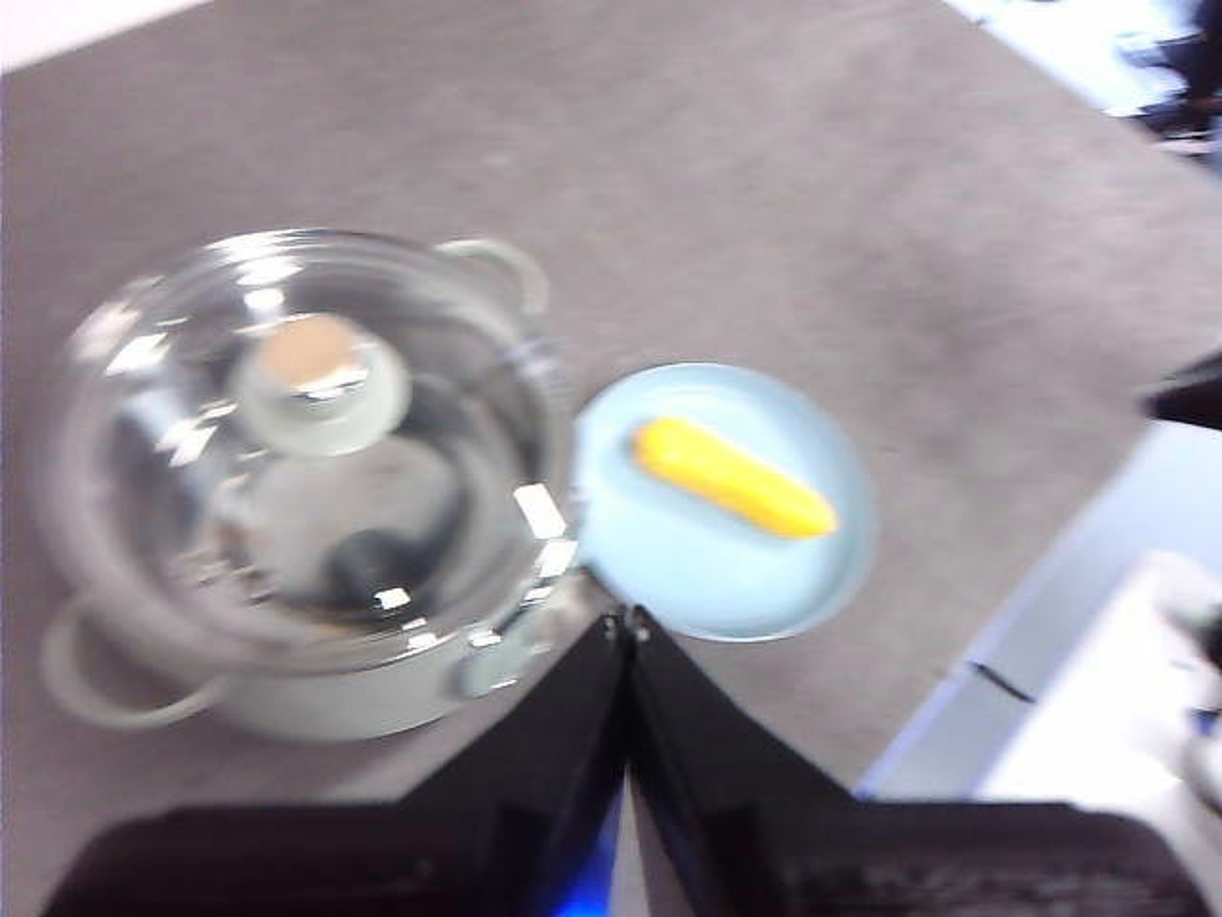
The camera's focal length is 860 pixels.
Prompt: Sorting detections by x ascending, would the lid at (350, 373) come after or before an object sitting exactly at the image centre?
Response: Before

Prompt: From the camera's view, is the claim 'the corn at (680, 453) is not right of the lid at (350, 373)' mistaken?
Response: Yes

